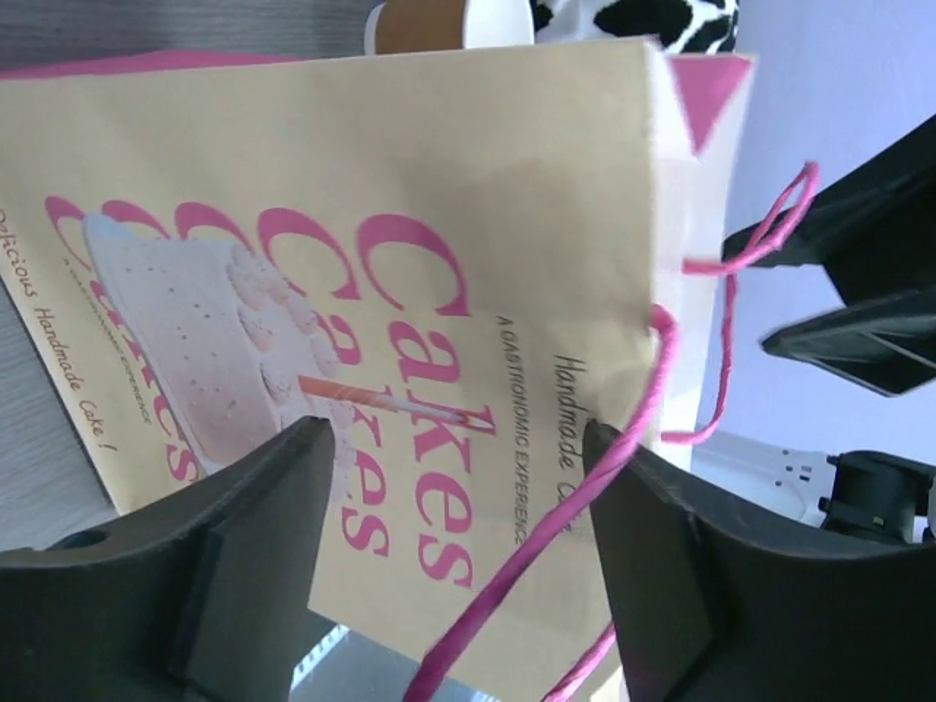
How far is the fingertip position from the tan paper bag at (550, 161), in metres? 0.070
